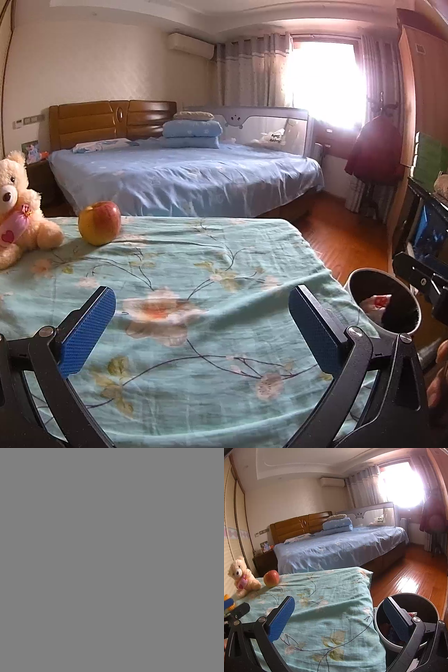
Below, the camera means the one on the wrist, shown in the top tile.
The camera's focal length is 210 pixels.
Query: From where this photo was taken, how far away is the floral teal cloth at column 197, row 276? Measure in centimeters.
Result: 33.0 centimeters
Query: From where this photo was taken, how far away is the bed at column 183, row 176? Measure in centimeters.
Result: 70.2 centimeters
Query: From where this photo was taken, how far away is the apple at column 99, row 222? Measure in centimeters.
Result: 34.7 centimeters
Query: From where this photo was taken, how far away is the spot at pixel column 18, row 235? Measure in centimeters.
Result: 25.9 centimeters
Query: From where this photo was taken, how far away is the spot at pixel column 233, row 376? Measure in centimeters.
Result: 18.2 centimeters
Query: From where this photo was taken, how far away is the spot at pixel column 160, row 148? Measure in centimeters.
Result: 165.2 centimeters
